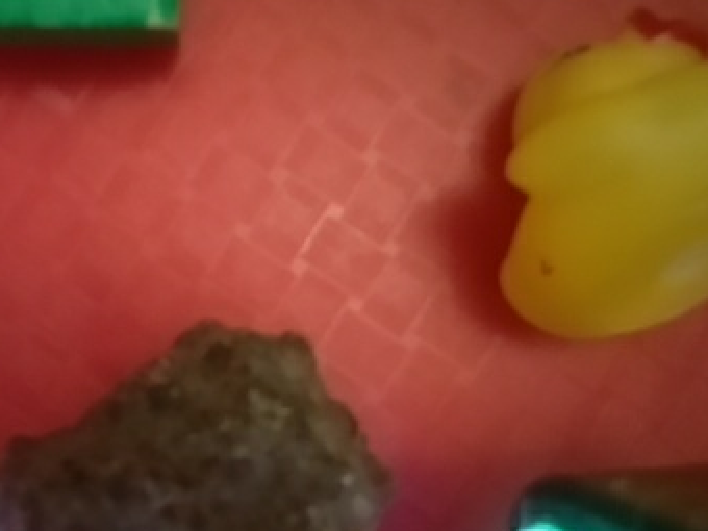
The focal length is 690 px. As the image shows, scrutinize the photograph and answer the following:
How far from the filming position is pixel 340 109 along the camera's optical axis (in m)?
0.09

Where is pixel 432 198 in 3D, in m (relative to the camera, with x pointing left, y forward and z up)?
(-0.009, 0.086, 0.008)

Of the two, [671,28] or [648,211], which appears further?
[671,28]

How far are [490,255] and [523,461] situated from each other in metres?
0.03

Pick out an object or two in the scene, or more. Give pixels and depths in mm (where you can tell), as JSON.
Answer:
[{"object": "yellow toy duck", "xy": [659, 200], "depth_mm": 67}, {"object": "rock", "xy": [186, 496]}]

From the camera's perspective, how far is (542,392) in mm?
87

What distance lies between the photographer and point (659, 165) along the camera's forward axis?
0.217 feet

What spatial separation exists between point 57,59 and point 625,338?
0.08m

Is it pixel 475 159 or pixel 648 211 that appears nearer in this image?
pixel 648 211

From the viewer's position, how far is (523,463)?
0.282ft

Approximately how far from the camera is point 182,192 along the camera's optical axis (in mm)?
81

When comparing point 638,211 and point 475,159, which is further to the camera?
point 475,159

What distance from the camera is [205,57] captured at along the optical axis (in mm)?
83

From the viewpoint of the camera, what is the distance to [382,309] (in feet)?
0.28

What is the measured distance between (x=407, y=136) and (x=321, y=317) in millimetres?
24

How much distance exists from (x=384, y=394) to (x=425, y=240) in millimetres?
19

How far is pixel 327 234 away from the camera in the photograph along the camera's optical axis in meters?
0.08

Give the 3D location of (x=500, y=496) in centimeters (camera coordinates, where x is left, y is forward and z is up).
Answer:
(-1.8, 8.5, -2.9)
